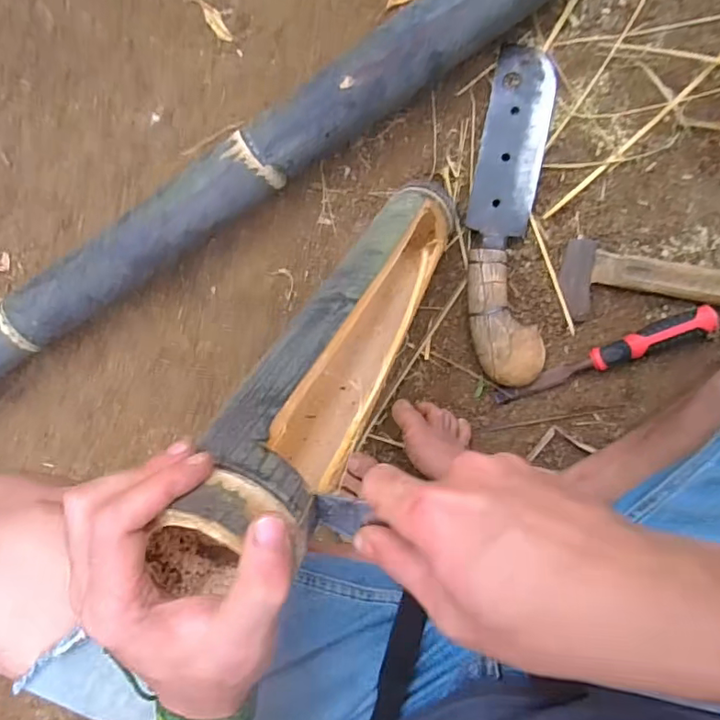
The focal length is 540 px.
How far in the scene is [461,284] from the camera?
648 mm

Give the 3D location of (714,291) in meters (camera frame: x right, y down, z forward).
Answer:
(0.363, -0.070, 0.572)

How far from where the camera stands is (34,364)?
29.27 inches

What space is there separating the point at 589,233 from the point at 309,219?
33.2 centimetres

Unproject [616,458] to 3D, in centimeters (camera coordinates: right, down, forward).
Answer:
(22.6, 8.8, 48.5)

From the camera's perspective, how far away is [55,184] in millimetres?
734

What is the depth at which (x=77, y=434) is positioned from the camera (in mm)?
741

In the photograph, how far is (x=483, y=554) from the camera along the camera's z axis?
20.5 cm

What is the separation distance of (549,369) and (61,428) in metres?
0.66

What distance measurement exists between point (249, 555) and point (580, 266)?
0.52 metres

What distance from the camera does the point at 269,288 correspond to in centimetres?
69.7

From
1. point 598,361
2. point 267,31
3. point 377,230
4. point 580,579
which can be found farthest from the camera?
point 267,31

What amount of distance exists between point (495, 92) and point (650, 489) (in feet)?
1.53

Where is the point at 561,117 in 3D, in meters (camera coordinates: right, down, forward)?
(0.228, -0.276, 0.631)

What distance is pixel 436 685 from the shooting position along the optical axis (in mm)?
387

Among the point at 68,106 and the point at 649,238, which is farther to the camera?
the point at 68,106

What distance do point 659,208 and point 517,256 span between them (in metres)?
0.15

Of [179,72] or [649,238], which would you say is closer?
[649,238]

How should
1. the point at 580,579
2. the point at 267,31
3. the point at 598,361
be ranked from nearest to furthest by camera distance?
1. the point at 580,579
2. the point at 598,361
3. the point at 267,31

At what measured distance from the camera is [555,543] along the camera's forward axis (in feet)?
0.66

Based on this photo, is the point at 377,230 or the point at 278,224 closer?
the point at 377,230

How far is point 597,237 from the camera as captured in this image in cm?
62.5

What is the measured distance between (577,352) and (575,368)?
0.066ft
